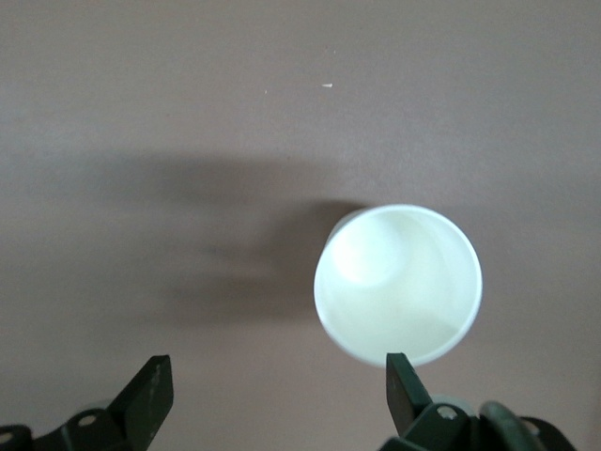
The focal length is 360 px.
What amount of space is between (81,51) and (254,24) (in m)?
0.111

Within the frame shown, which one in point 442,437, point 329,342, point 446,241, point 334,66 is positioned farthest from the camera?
point 329,342

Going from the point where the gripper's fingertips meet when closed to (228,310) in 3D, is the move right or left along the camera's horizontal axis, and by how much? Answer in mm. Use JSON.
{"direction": "left", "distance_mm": 41}

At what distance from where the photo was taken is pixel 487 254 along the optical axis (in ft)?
0.802

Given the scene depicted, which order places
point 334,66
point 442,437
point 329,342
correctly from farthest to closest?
point 329,342, point 334,66, point 442,437

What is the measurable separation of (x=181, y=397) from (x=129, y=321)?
0.068 metres

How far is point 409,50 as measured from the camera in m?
0.225

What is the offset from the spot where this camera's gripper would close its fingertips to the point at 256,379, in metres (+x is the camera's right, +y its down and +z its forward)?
(-0.022, 0.050, 0.097)

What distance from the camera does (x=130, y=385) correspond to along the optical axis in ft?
0.404

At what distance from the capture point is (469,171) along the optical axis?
23.6 cm

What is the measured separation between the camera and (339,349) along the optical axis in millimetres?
257

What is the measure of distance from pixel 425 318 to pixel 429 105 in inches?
5.19

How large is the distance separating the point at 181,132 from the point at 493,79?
20.1 cm

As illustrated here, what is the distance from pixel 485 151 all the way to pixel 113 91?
24.2 centimetres

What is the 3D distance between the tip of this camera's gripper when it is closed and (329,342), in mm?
99

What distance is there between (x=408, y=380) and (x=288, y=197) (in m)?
0.144

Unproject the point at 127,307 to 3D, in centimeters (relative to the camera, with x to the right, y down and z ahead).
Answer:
(-12.3, 5.7, 25.4)

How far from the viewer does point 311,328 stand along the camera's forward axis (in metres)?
0.254

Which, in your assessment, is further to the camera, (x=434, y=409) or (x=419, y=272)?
(x=419, y=272)

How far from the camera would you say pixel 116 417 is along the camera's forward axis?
0.111 meters

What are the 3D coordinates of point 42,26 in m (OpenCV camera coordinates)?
(-0.163, -0.125, 0.226)

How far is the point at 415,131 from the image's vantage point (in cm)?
23.2

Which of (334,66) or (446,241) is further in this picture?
(334,66)

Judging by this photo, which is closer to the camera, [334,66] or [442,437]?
[442,437]

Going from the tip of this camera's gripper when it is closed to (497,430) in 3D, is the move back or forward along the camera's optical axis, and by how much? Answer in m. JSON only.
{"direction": "back", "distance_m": 0.065}

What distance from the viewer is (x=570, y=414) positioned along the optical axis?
0.858ft

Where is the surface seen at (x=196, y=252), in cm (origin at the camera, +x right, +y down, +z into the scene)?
(-7.2, 1.7, 24.7)
